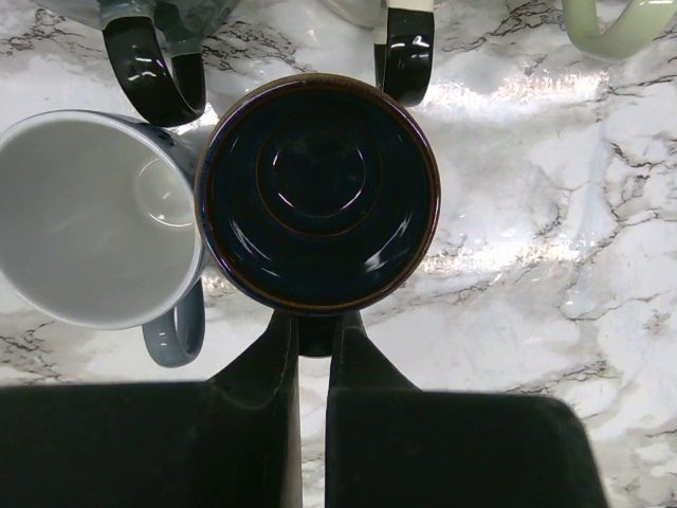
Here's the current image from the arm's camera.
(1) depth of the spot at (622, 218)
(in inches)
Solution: 8.8 in
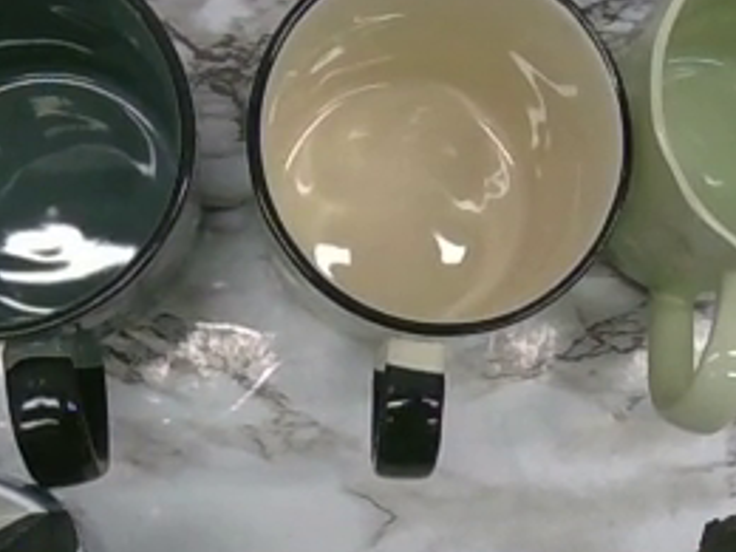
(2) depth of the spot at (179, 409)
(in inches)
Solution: 12.9 in
